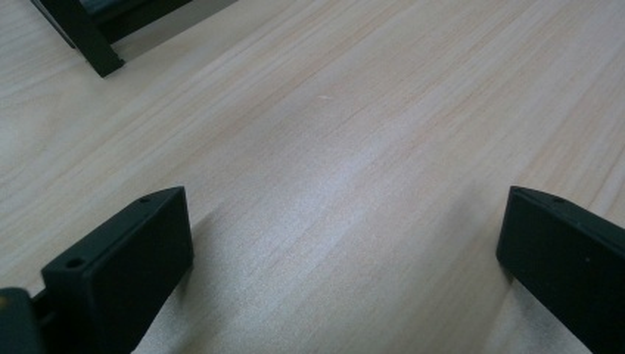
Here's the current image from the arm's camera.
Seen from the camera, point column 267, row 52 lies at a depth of 187 millimetres.
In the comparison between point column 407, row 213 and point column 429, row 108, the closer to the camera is point column 407, row 213.
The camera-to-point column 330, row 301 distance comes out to 118 millimetres.
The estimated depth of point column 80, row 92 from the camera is 175 millimetres.
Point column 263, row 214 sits 136 millimetres from the camera.
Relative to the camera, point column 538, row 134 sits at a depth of 152 millimetres.
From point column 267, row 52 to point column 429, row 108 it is 97 millimetres.
